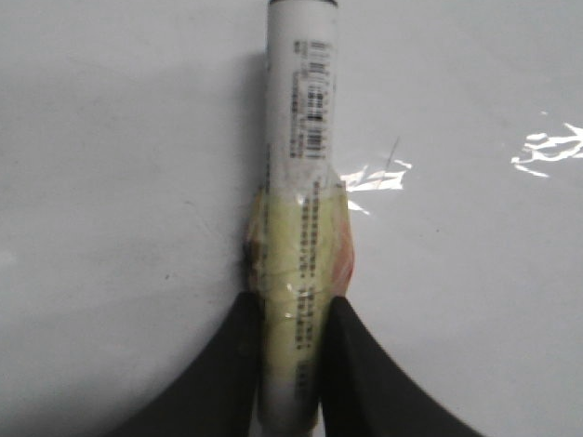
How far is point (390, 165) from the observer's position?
0.429ft

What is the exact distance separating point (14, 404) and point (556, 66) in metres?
0.178

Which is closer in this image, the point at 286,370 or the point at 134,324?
the point at 286,370

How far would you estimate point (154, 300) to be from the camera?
0.126 metres

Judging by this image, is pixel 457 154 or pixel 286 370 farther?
pixel 457 154

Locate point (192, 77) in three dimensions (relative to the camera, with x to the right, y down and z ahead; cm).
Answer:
(-2.7, -3.8, 12.3)

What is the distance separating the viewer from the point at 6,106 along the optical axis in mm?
116

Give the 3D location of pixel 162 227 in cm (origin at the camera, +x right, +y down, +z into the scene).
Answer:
(-3.5, 0.2, 12.4)

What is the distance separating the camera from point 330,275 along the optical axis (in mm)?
107

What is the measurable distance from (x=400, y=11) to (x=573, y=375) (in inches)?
4.98

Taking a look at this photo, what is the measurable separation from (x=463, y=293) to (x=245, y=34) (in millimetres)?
99

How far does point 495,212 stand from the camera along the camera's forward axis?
13.9cm

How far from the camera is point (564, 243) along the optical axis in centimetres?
14.4

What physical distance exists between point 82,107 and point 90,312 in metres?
0.054

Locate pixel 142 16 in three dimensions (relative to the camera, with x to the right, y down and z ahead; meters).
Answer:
(-0.039, -0.053, 0.118)

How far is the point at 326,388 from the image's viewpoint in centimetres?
10.2

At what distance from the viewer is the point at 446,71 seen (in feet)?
0.427

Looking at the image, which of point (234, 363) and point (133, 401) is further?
point (133, 401)

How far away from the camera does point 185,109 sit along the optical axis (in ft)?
0.405

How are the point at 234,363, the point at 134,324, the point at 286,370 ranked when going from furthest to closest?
the point at 134,324
the point at 286,370
the point at 234,363

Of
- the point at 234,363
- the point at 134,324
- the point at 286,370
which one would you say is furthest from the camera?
the point at 134,324

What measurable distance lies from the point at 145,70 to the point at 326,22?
0.052m
